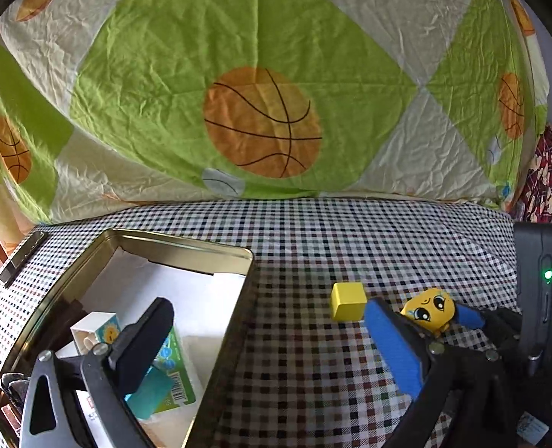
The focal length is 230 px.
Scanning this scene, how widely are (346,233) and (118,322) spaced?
285mm

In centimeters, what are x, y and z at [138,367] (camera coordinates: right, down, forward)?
(-5.3, 5.5, 6.4)

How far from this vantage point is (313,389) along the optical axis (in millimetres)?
140

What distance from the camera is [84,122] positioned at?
23.5cm

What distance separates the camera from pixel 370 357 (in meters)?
0.160

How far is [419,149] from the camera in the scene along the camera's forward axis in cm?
30.8

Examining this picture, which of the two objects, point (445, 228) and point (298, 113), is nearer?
point (298, 113)

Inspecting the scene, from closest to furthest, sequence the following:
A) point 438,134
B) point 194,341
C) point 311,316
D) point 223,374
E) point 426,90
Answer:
point 223,374 → point 194,341 → point 311,316 → point 426,90 → point 438,134

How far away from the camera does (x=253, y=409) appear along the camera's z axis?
0.416ft

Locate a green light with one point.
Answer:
(549, 275)

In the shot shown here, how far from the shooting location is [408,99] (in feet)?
0.857

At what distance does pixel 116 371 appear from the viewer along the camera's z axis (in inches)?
2.06

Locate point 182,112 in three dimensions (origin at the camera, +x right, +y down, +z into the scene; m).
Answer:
(-0.118, -0.145, 0.252)

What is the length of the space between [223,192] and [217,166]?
52 millimetres

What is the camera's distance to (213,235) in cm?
29.9

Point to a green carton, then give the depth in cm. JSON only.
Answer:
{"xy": [174, 375], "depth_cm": 11.8}

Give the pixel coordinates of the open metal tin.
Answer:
(245, 273)

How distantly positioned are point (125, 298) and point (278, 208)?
0.816 feet

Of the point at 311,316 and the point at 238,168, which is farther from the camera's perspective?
the point at 238,168

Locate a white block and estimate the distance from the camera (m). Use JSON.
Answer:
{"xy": [96, 332], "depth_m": 0.120}

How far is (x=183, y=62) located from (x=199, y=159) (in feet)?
0.455
